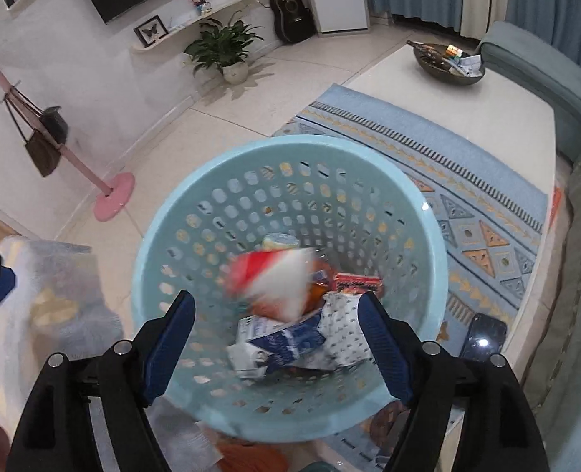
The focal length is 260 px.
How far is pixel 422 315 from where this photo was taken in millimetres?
148

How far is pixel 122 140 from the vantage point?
1346 mm

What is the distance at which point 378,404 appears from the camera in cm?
12.5

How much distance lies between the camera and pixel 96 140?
119.8 cm

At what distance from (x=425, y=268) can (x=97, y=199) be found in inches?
71.15

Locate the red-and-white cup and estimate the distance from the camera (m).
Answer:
(269, 283), 0.246 m

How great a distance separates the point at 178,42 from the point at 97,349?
182.5 cm

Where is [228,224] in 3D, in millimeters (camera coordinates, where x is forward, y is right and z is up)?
(303, -74, 14)

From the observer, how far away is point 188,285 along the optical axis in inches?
10.31

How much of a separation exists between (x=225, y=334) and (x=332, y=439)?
24.0 cm

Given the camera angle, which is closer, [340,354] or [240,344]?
[240,344]

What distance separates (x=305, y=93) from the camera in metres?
1.339

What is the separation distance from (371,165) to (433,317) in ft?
0.435

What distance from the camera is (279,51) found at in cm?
172.0

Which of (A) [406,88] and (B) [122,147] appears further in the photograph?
(B) [122,147]

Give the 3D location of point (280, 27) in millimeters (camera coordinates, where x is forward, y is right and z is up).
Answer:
(1603, -58, 1711)

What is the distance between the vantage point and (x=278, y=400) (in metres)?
0.190

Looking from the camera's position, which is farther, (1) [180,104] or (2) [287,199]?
(1) [180,104]
